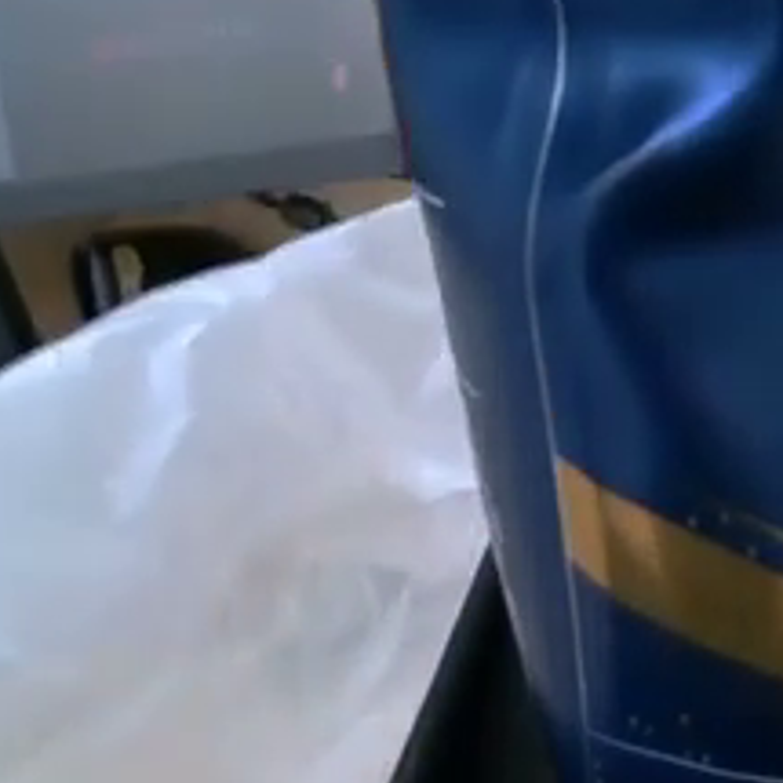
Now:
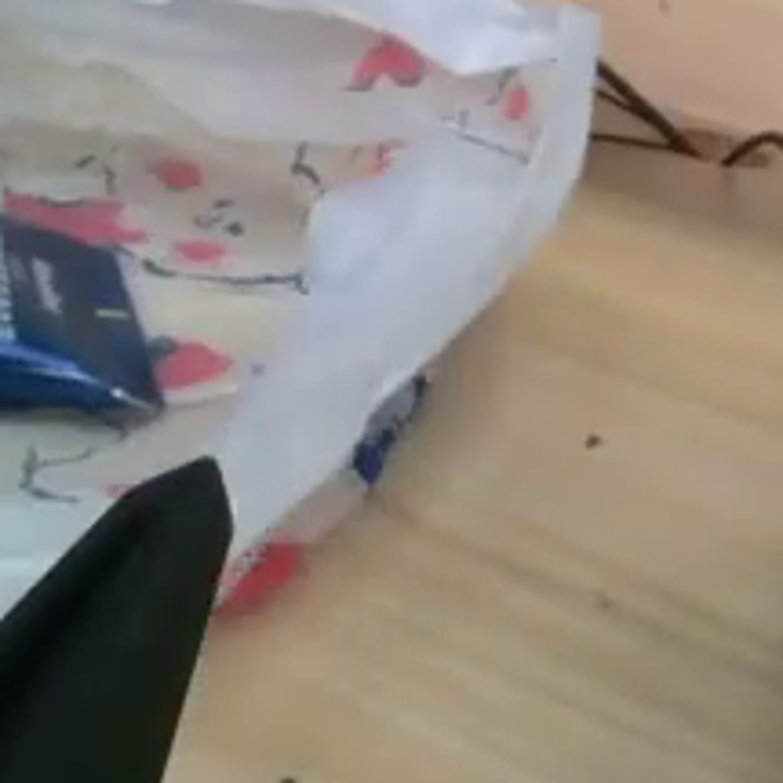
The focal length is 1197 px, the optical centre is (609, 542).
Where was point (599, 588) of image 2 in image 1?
out of view
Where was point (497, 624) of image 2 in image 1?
out of view
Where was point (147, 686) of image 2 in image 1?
on the gripper
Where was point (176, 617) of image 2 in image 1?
on the gripper
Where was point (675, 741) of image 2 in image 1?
out of view
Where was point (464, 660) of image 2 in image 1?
out of view
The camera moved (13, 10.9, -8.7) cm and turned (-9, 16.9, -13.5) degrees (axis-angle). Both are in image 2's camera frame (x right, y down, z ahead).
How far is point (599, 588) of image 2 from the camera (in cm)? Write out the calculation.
In image 1: out of view, so can't triangulate
Estimated depth ≈ 26.4 cm
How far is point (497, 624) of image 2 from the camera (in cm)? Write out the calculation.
In image 1: out of view, so can't triangulate
Estimated depth ≈ 24.8 cm
